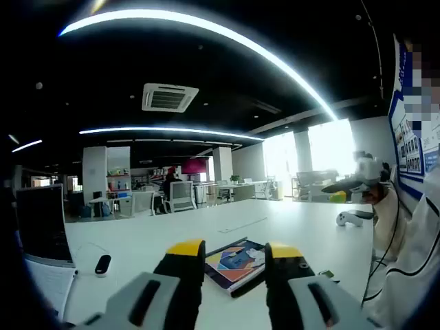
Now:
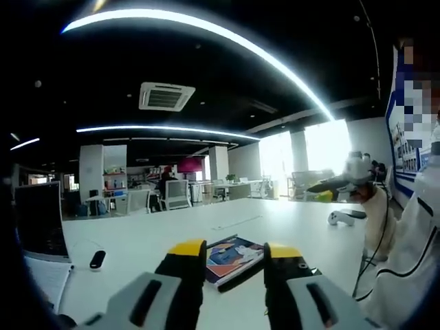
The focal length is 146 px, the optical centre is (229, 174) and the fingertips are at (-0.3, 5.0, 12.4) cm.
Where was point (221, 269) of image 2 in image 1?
[232, 273]
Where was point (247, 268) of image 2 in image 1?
[260, 272]
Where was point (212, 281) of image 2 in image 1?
[225, 287]
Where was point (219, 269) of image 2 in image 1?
[231, 273]
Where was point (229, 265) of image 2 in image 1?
[241, 269]
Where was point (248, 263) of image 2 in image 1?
[260, 267]
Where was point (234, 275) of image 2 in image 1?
[247, 280]
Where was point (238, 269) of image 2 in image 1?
[250, 273]
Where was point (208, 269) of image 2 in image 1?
[219, 274]
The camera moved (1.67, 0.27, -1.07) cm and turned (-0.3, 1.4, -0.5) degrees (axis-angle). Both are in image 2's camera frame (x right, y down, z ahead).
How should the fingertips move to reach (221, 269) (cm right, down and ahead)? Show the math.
In image 1: (232, 273)
Lens distortion: too large to triangulate
Depth ≈ 29.0 cm
Right of the camera ≈ -2.1 cm
Down from the camera ≈ 22.2 cm
Offset = (right, down, depth) - fingertips = (-2.1, 22.2, 29.0) - (-0.3, 5.0, 12.4) = (-1.8, 17.2, 16.6) cm
Is that point where the fingertips would close? no
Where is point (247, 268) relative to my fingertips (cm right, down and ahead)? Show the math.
In image 1: (260, 272)
Lens distortion: too large to triangulate
Depth ≈ 28.5 cm
Right of the camera ≈ 4.2 cm
Down from the camera ≈ 21.7 cm
Offset = (right, down, depth) - fingertips = (4.2, 21.7, 28.5) - (-0.3, 5.0, 12.4) = (4.5, 16.7, 16.1) cm
Is that point where the fingertips would close? no
